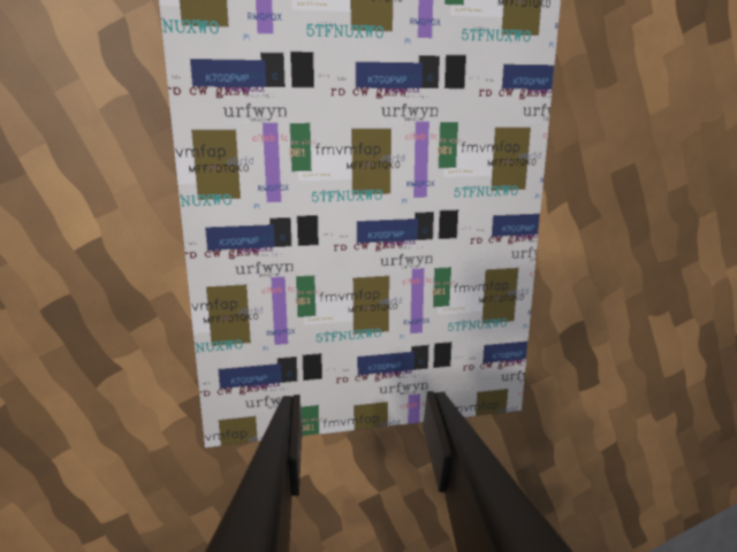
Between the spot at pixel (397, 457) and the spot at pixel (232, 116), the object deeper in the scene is the spot at pixel (397, 457).
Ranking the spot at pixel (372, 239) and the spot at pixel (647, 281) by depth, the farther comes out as the spot at pixel (647, 281).
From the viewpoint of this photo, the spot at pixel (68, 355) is 234 millimetres away.
